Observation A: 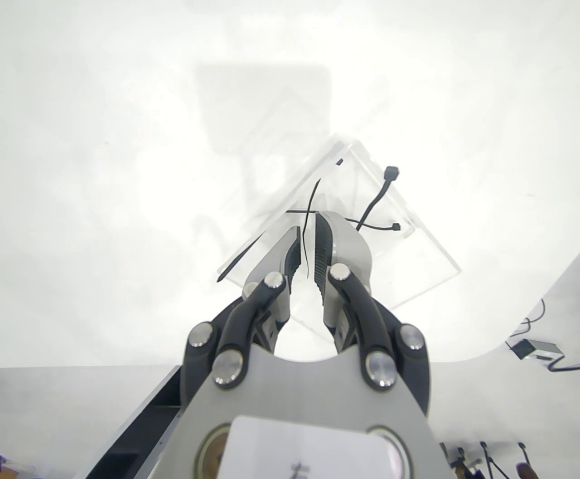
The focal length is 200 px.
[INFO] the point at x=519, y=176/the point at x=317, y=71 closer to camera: The point at x=317, y=71
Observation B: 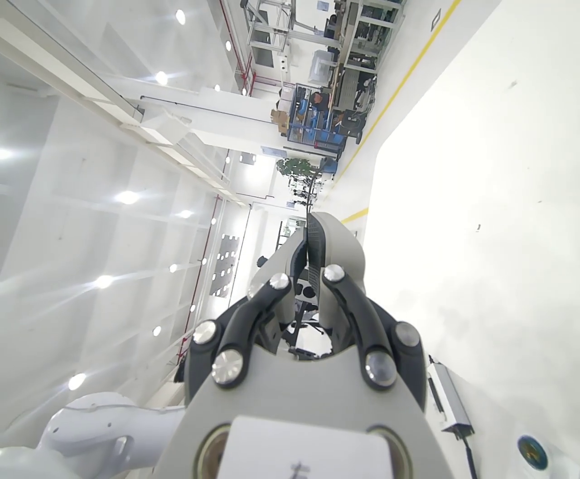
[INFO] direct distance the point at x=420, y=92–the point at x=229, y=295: 313 inches
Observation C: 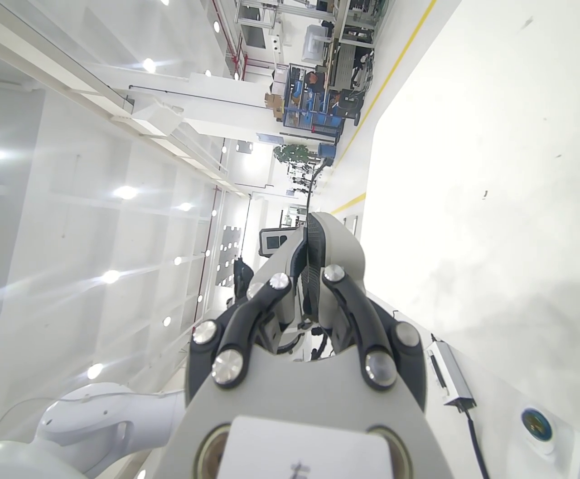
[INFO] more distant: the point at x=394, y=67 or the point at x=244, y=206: The point at x=244, y=206
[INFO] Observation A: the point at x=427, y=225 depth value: 6 inches
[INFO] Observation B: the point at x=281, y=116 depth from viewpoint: 183 inches
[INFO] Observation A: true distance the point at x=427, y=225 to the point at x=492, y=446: 164 inches
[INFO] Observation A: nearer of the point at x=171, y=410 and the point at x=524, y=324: The point at x=171, y=410
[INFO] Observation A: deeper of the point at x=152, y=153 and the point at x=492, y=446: The point at x=492, y=446
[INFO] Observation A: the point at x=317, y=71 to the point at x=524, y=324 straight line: 78 inches
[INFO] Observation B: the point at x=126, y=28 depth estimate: 157 inches
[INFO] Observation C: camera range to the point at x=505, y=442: 29 inches
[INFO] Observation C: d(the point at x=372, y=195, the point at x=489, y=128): 15 inches
